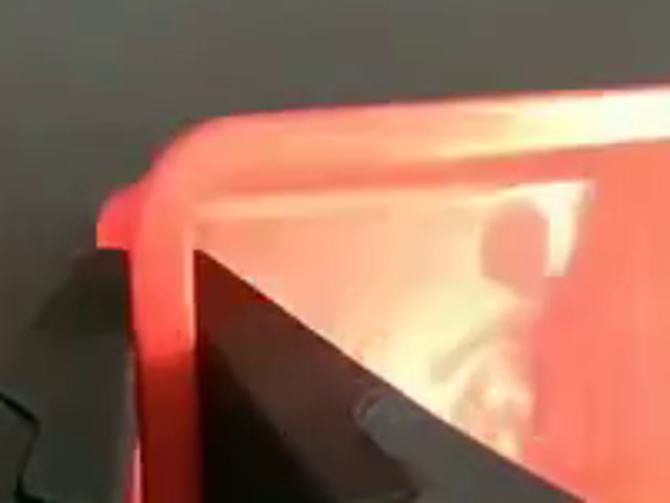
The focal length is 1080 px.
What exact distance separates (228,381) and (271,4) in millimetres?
108

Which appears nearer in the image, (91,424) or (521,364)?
(91,424)

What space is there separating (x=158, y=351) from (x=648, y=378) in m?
0.120

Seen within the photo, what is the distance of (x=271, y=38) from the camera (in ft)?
0.580

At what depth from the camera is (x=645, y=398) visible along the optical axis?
0.624 ft

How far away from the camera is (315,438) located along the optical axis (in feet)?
0.238

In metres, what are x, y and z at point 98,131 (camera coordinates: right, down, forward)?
(-0.035, -0.018, 0.161)

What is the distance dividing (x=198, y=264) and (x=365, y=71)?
0.292 ft

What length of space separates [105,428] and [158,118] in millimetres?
102

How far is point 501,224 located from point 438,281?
14mm

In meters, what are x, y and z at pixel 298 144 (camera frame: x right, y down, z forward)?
(-0.003, -0.009, 0.093)

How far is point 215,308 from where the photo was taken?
92 millimetres

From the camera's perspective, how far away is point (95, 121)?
0.161 metres

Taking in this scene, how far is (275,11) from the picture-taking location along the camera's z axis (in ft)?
0.582

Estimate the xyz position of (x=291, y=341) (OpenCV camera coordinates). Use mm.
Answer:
(-4, 7, 87)

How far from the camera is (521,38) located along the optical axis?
20.0cm

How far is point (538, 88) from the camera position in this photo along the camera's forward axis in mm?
201

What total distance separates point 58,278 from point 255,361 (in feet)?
0.266

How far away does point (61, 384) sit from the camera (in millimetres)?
75
